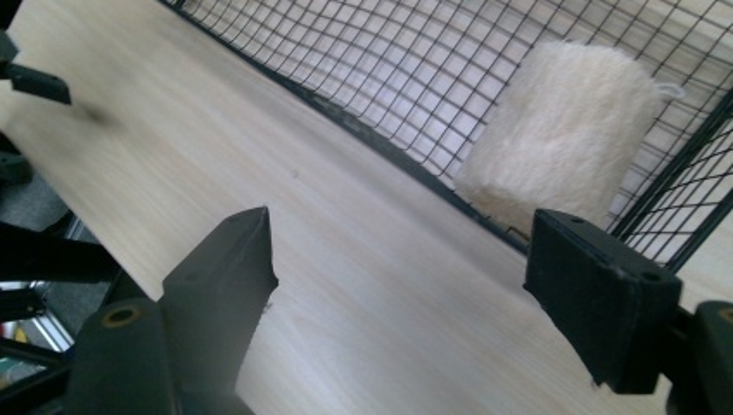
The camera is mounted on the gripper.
### the depth at the surface at (272, 196)?
Along the camera's viewing axis, the surface at (272, 196) is 10.5 inches out.

### the depth at the cream fluffy roll at (560, 140)?
Along the camera's viewing axis, the cream fluffy roll at (560, 140) is 5.9 inches out.

### the depth at the surface at (675, 317)?
Along the camera's viewing axis, the surface at (675, 317) is 2.6 inches out.

### the depth at the surface at (446, 220)?
Along the camera's viewing axis, the surface at (446, 220) is 8.8 inches out.

### the depth at the surface at (635, 66)?
Along the camera's viewing axis, the surface at (635, 66) is 5.8 inches out.

### the depth at the surface at (509, 282)?
Along the camera's viewing axis, the surface at (509, 282) is 8.3 inches out.

### I need the actual distance from the cream fluffy roll at (560, 140) to the surface at (272, 196), not the on-screen one.
From the cream fluffy roll at (560, 140) to the surface at (272, 196) it is 7.4 inches.

### How long would a straight line from the surface at (509, 282) to the surface at (446, 220) be?
A string stretched from the surface at (509, 282) to the surface at (446, 220) would measure 1.9 inches.

